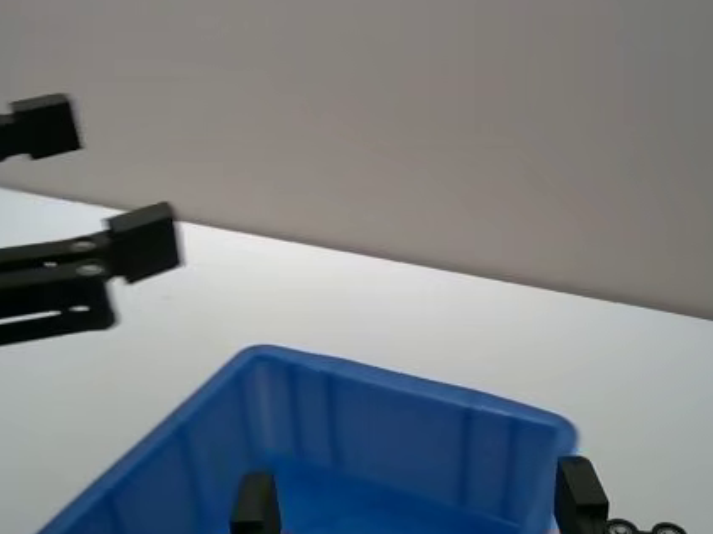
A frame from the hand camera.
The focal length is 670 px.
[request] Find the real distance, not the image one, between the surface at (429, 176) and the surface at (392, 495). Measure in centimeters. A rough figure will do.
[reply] 31 centimeters
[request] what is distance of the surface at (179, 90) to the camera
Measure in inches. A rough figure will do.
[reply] 26 inches
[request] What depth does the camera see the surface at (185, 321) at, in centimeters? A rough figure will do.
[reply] 53 centimeters
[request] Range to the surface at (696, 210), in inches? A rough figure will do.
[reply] 19 inches
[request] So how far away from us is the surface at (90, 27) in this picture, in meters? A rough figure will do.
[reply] 0.67 meters
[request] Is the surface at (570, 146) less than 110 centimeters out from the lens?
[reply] Yes
